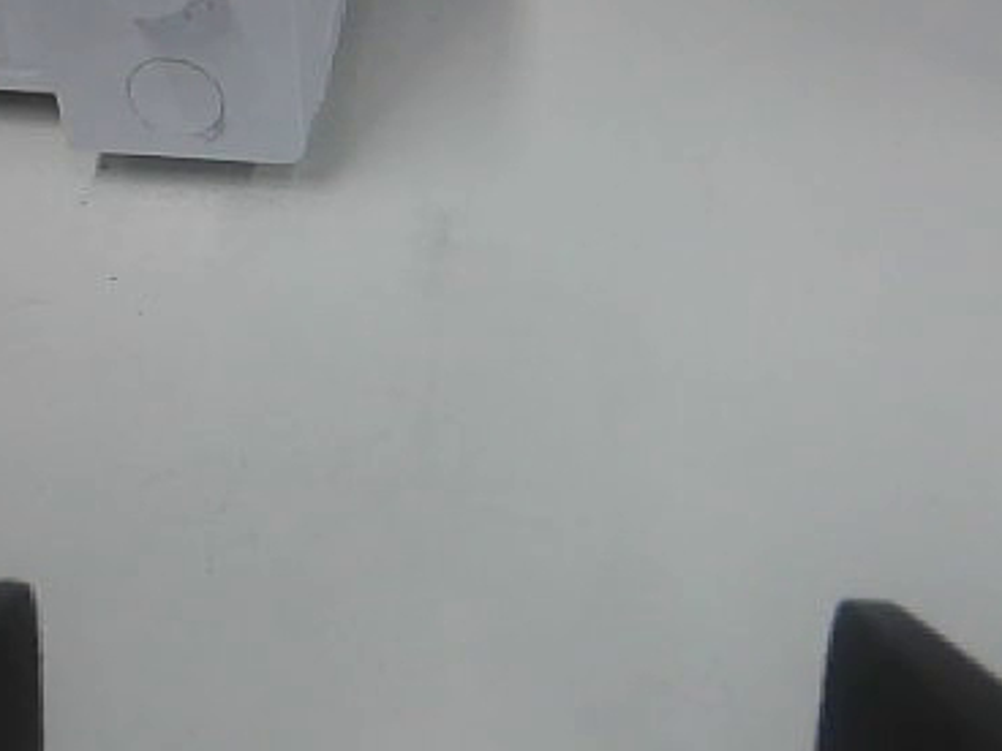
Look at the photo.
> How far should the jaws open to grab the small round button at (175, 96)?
Probably around 1.3 inches.
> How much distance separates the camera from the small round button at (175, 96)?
The small round button at (175, 96) sits about 19.5 inches away.
